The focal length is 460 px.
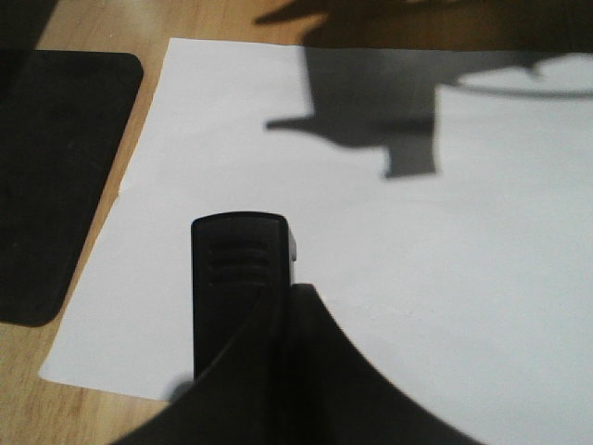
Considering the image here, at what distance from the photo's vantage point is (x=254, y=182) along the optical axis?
254mm

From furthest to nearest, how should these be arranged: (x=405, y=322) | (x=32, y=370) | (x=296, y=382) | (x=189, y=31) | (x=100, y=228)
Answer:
(x=189, y=31)
(x=100, y=228)
(x=32, y=370)
(x=405, y=322)
(x=296, y=382)

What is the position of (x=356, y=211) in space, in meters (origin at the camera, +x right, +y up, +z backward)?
(0.036, -0.005, -0.235)

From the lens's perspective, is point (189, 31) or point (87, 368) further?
point (189, 31)

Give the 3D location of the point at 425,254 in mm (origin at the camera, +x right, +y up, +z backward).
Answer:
(66, -24, -218)

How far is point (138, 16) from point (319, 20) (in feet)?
0.449

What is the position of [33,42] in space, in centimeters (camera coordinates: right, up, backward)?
(-18.9, 12.1, -34.6)

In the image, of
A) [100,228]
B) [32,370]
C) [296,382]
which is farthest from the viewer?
[100,228]

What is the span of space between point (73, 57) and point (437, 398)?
30.0 cm

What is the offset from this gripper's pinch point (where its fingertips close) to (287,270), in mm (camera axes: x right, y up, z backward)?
(0, 10, -18)

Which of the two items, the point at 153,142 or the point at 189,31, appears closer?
the point at 153,142

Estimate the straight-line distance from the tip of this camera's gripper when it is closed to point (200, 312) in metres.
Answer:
0.031

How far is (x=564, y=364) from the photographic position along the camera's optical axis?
188 mm

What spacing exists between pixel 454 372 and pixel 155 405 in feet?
0.441

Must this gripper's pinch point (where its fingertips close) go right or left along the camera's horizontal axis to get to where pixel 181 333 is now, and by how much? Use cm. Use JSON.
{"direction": "left", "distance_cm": 5.0}

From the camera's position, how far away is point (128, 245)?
0.248m

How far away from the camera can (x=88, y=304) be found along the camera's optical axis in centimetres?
23.5

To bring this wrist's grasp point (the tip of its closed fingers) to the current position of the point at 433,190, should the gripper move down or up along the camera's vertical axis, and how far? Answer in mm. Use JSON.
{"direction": "up", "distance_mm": 36}

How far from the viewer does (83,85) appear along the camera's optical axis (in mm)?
301

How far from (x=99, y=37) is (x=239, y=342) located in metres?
0.314

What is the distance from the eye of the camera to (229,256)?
0.137 meters

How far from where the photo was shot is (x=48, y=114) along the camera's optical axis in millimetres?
294

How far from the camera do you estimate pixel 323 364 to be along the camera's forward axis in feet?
0.261

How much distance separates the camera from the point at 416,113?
0.255 meters

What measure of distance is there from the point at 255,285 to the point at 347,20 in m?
0.220

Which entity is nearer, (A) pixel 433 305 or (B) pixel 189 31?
(A) pixel 433 305

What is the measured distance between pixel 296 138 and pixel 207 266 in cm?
14.1
